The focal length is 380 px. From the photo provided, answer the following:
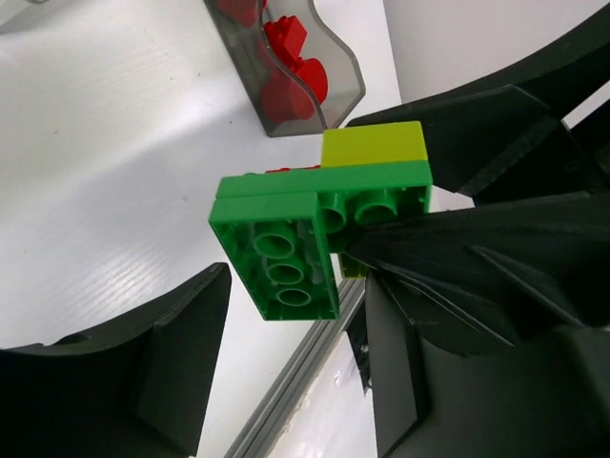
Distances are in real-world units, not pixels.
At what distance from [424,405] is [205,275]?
0.09m

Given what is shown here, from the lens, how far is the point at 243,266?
13.0 centimetres

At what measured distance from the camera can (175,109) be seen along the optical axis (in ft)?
0.83

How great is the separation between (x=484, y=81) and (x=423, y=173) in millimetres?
71

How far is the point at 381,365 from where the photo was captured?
0.10m

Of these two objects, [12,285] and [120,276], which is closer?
[12,285]

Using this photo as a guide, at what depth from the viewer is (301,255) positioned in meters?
0.12

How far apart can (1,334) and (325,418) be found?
1.101 ft

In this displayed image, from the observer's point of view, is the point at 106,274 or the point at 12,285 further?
the point at 106,274

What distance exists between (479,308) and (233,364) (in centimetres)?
22.7

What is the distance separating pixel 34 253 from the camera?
0.19m

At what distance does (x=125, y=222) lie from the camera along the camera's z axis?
227 millimetres

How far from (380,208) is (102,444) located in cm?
8.9

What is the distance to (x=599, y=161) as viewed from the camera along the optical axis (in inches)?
5.47

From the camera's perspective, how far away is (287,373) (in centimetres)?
36.7

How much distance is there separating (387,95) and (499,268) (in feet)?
1.54

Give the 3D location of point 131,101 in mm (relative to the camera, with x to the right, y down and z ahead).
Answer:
(-106, -80, 226)

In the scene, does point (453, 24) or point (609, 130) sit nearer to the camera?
point (609, 130)

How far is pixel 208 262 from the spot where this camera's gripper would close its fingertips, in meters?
0.15

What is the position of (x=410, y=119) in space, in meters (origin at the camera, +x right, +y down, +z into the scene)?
(0.042, -0.045, 0.149)

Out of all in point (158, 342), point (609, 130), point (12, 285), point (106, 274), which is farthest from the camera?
point (106, 274)

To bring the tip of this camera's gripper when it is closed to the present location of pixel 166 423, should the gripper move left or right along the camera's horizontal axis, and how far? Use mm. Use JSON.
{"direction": "left", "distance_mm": 27}

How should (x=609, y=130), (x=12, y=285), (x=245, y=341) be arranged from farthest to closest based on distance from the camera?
(x=245, y=341) > (x=12, y=285) > (x=609, y=130)

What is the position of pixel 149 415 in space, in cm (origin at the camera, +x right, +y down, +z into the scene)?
(-3.3, 3.9, 7.9)

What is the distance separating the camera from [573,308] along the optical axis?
0.12m

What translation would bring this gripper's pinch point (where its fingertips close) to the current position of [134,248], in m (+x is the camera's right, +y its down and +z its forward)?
(-0.100, -0.007, 0.083)

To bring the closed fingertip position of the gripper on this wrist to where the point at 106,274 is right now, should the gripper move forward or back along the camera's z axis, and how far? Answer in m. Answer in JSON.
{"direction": "forward", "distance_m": 0.069}
